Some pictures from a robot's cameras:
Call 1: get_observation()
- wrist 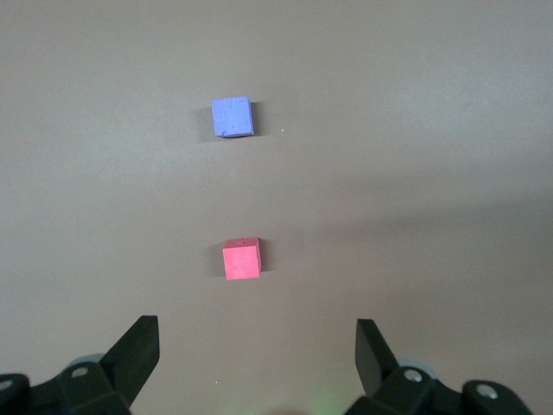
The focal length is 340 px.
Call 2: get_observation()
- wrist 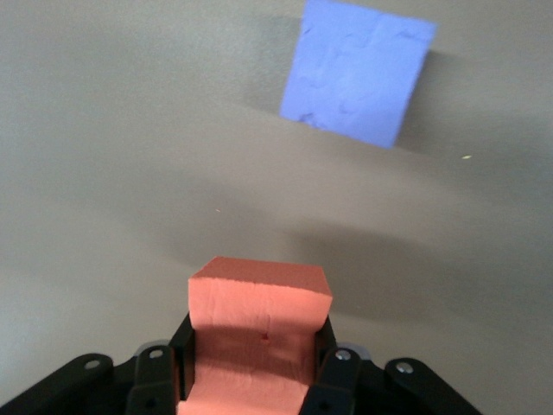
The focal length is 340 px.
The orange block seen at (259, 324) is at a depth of 13.1 cm.
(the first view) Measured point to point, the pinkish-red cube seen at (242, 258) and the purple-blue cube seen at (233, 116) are 24.3 cm apart.
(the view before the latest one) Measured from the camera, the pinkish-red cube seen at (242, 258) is 59.2 cm away.
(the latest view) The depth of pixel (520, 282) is 23.1 cm.
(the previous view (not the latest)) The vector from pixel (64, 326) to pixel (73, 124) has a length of 40.3 cm.
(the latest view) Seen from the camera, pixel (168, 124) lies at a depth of 25.6 cm.
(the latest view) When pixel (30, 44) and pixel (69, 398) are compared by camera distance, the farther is pixel (30, 44).
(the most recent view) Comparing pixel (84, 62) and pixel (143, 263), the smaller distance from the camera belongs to pixel (84, 62).
